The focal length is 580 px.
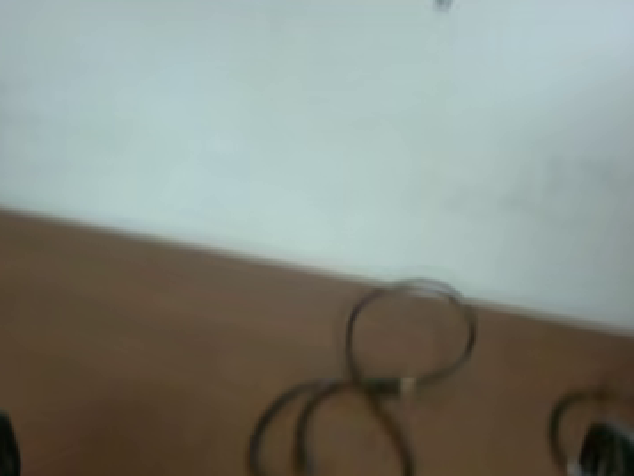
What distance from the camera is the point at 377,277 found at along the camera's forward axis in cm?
72.0

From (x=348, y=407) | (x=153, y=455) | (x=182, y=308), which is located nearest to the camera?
(x=153, y=455)

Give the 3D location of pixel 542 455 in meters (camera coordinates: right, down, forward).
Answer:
(0.195, 0.188, 0.500)

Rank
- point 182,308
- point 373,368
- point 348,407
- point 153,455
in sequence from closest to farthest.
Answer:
1. point 153,455
2. point 348,407
3. point 373,368
4. point 182,308

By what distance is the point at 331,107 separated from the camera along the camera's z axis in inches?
25.07

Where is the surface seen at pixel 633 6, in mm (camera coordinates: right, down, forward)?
(294, -216, 541)

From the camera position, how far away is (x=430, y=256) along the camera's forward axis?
694 mm

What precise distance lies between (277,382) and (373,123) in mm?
296

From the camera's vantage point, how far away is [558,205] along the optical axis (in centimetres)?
63.8

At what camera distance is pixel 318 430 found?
0.493m

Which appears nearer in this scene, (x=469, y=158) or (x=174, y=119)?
(x=469, y=158)

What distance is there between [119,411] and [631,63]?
1.885 ft

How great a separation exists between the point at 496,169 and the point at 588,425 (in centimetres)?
27.2

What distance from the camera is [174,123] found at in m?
0.680

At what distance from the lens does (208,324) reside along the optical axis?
1.996 feet

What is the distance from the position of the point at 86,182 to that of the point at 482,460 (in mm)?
568

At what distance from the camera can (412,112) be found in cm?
62.3

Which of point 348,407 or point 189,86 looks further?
point 189,86

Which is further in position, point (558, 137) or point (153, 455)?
point (558, 137)

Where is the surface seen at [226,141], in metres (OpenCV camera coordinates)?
(-0.107, -0.114, 0.677)

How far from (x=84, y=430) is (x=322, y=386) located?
212 millimetres

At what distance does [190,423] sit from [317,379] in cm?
12.9

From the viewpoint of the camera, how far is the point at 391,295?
2.301 feet
